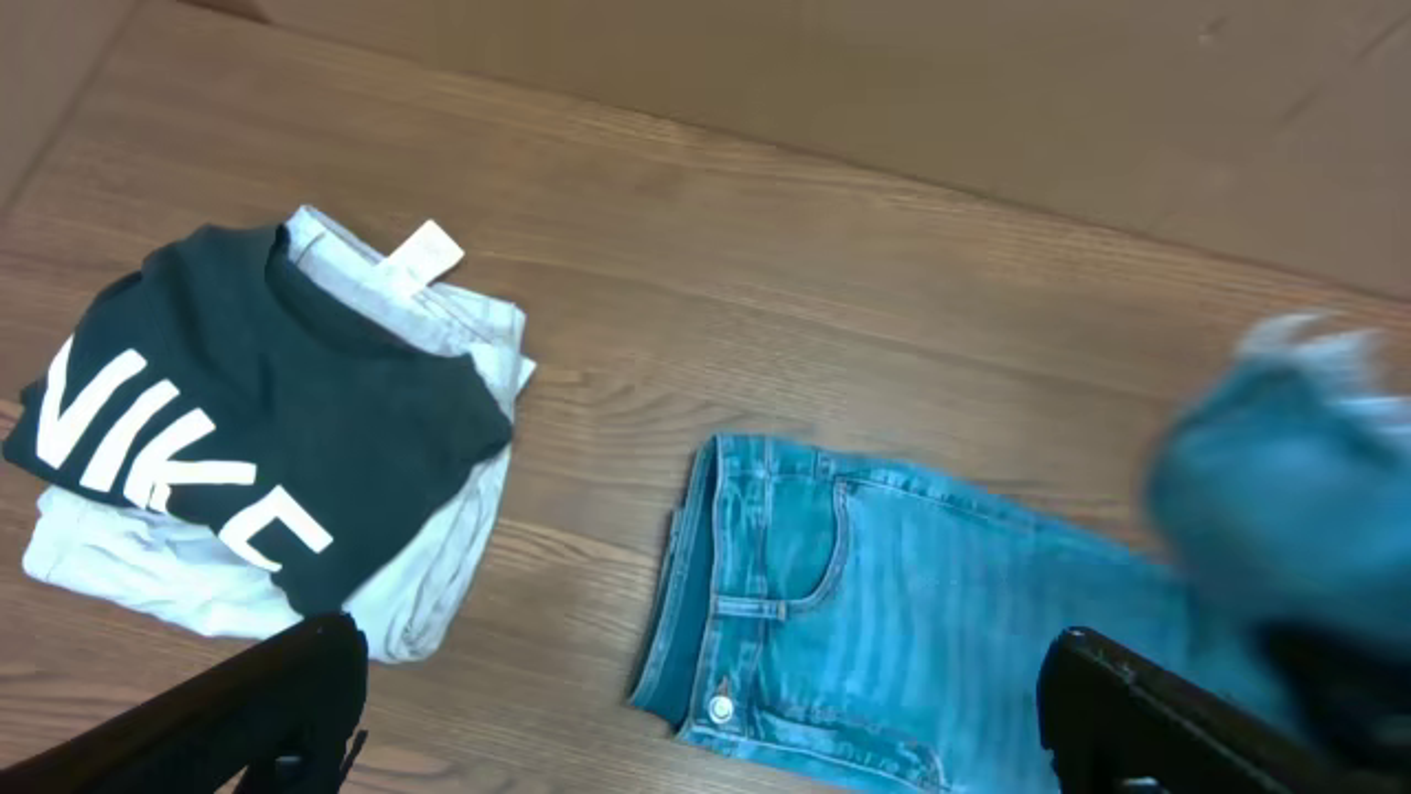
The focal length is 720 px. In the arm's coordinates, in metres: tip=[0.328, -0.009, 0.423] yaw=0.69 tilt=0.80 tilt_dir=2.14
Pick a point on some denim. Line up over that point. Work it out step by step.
Denim: at (874, 592)
Where the gripper would land: (629, 649)
Gap right in the picture ≈ 0.167 m
Gap up in the picture ≈ 0.040 m
Picture right, in the arm's axes = (cos(yaw), sin(yaw)) = (cos(0.69), sin(0.69)) = (0.771, 0.637)
Picture up, in the arm's axes = (-sin(yaw), cos(yaw)) = (-0.637, 0.771)
Move = gap right × picture right + gap up × picture up = 0.167 × (0.771, 0.637) + 0.040 × (-0.637, 0.771) = (0.103, 0.137) m
Target = tip + move = (0.328, -0.009) + (0.103, 0.137) = (0.431, 0.128) m
Length of the move = √(0.103² + 0.137²) = 0.171 m
Lined up to begin with (within 0.02 m)? 0.171 ≥ 0.02, so no
